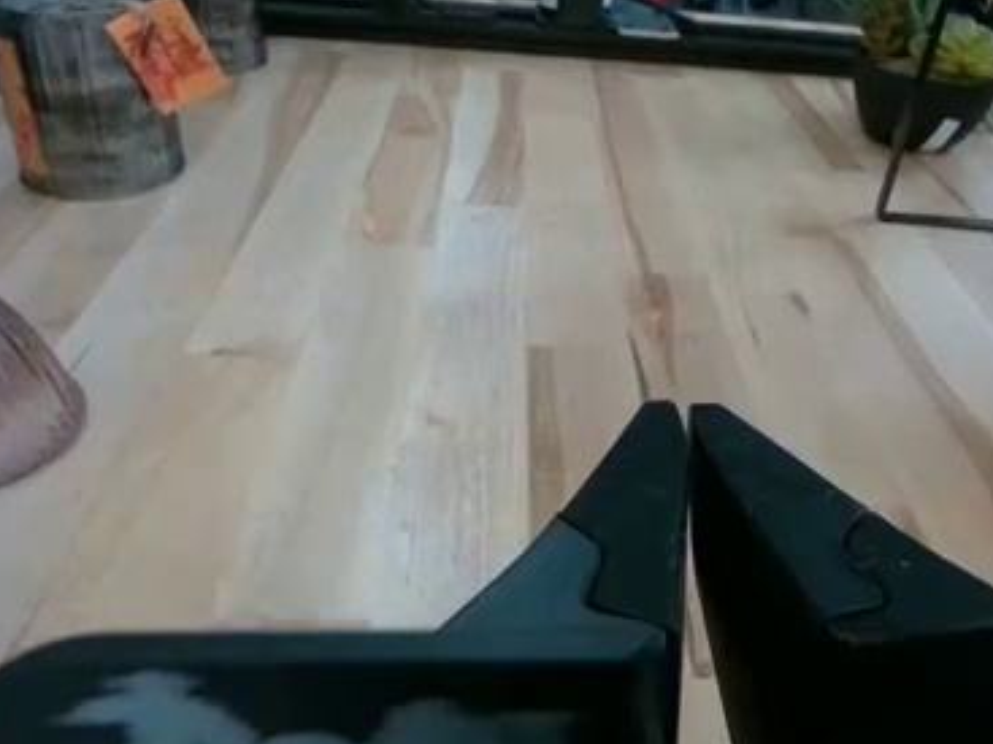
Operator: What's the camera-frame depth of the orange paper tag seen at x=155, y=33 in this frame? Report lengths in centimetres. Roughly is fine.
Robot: approx. 41 cm
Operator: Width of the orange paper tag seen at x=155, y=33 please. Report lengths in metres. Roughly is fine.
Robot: approx. 0.03 m
